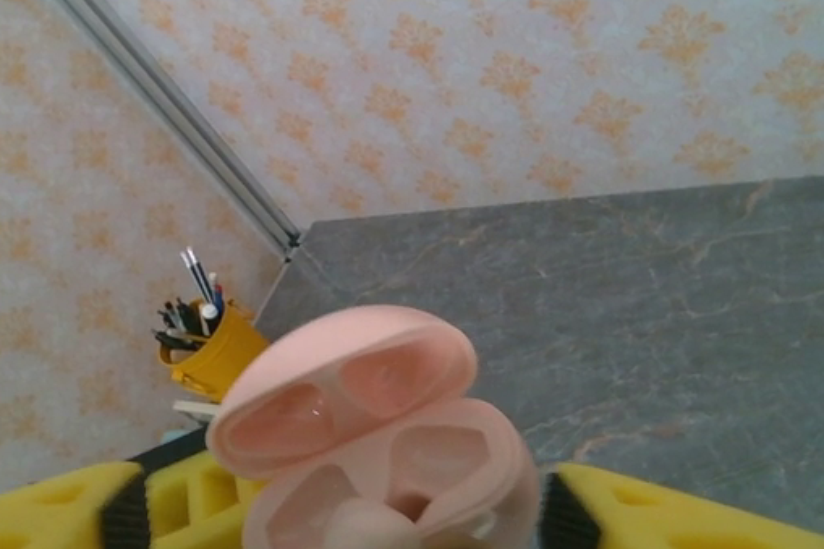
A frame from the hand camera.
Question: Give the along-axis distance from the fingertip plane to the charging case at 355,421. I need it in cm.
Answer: Something like 1.7 centimeters.

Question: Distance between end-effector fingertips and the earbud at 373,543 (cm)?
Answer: 0.8 centimeters away.

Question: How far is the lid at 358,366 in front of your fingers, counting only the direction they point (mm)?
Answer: Around 18 millimeters forward.

